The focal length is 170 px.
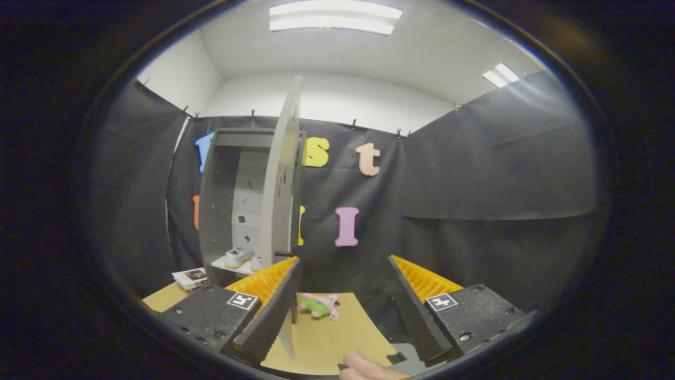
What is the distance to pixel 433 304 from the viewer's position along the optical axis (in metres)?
0.063

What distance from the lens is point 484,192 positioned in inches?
20.44

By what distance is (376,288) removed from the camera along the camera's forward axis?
1051 millimetres

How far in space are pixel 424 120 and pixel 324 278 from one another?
5.725 ft

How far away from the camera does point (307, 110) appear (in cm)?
121.9

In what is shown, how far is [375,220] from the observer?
3.603 ft

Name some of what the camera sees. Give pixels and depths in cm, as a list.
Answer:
- shoe cabinet [227,200]: 70.9 cm

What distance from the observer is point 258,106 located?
1233mm

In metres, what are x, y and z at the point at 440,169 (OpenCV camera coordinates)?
(0.525, -0.142, 0.793)

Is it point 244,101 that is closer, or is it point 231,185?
point 231,185

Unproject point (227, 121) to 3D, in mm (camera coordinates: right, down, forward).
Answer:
(-875, -617, 958)

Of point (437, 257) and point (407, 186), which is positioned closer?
point (437, 257)

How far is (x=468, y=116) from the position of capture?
0.569 m

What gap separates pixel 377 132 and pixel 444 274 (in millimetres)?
1146

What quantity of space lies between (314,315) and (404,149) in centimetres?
128.5

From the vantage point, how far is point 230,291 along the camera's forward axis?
6.7 cm

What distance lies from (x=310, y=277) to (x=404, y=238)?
0.719 metres

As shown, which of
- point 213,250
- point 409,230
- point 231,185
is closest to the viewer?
point 213,250
